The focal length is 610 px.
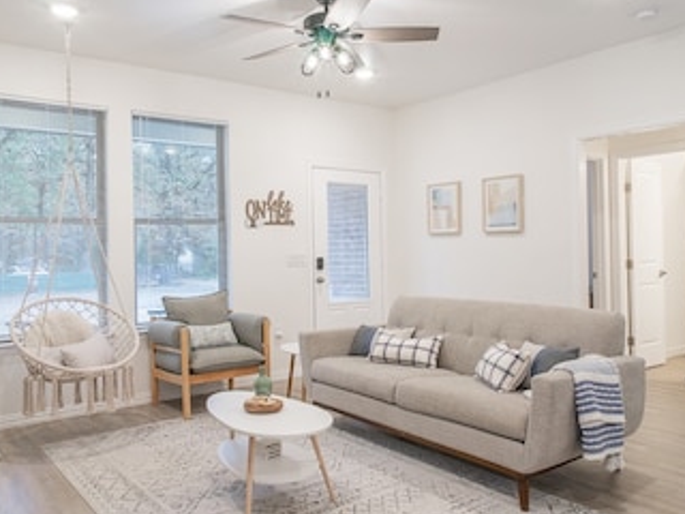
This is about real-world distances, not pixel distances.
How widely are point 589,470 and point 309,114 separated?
4003mm

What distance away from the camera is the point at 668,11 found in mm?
4063

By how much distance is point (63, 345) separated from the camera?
4.13 m

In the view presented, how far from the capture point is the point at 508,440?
2.93 m

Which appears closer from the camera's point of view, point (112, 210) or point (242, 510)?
point (242, 510)

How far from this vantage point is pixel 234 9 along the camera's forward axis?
3734 millimetres

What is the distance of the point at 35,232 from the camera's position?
4488 mm

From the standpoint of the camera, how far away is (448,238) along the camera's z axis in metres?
6.12

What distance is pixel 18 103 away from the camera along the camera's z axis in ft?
14.4

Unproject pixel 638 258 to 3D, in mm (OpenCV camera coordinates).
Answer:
(2911, 10, 6106)

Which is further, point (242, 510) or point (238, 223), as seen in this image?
point (238, 223)

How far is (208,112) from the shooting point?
5.27 m

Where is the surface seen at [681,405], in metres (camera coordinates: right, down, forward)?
(2.59, 1.14, 4.78)

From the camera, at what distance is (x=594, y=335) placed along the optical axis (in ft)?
11.2

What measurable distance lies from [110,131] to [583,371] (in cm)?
381

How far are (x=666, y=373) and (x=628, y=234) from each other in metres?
1.38

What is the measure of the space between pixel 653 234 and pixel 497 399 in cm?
416

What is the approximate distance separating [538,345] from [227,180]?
309 centimetres

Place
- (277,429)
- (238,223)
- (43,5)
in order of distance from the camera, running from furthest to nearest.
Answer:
(238,223), (43,5), (277,429)

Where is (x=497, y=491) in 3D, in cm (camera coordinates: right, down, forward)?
(77, 118, 310)

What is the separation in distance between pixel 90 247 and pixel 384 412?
2674 millimetres

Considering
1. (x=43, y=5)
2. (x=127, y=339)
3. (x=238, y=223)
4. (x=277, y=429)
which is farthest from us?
(x=238, y=223)

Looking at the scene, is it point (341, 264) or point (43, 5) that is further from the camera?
point (341, 264)
